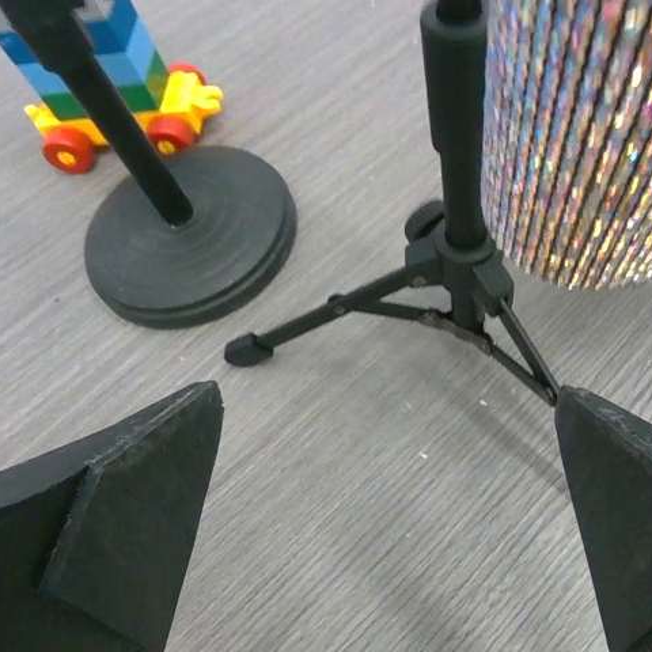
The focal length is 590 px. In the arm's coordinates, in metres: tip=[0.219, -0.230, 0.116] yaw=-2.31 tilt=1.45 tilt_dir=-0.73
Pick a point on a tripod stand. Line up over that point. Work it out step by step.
Tripod stand: at (451, 251)
Where the gripper would land: (423, 510)
Offset right in the image ≈ 0.019 m
Offset up in the image ≈ 0.068 m
Image right, in the arm's axes = (cos(yaw), sin(yaw)) = (cos(-2.31), sin(-2.31)) = (-0.674, -0.739)
Image up, in the arm's axes = (-sin(yaw), cos(yaw)) = (0.739, -0.674)
Move = offset right * image right + offset up * image up = 0.019 * (-0.674, -0.739) + 0.068 * (0.739, -0.674) = (0.037, -0.060) m
New position = tip + move = (0.219, -0.230) + (0.037, -0.060) = (0.256, -0.290) m
Length of the move = sqrt(0.037^2 + (-0.060)^2) = 0.070 m
Lined up before the move (within 0.02 m)? 0.070 >= 0.02, so no
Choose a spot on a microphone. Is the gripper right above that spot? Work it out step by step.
Microphone: at (587, 132)
Where the gripper would land: (423, 510)
Offset right in the image ≈ 0.050 m
Offset up in the image ≈ 0.035 m
Image right, in the arm's axes = (cos(yaw), sin(yaw)) = (cos(-2.31), sin(-2.31)) = (-0.674, -0.739)
Image up, in the arm's axes = (-sin(yaw), cos(yaw)) = (0.739, -0.674)
Move = offset right * image right + offset up * image up = 0.050 * (-0.674, -0.739) + 0.035 * (0.739, -0.674) = (-0.008, -0.061) m
New position = tip + move = (0.219, -0.230) + (-0.008, -0.061) = (0.211, -0.291) m
Length of the move = sqrt((-0.008)^2 + (-0.061)^2) = 0.062 m
Lined up (within 0.02 m)? 0.062 >= 0.02, so no
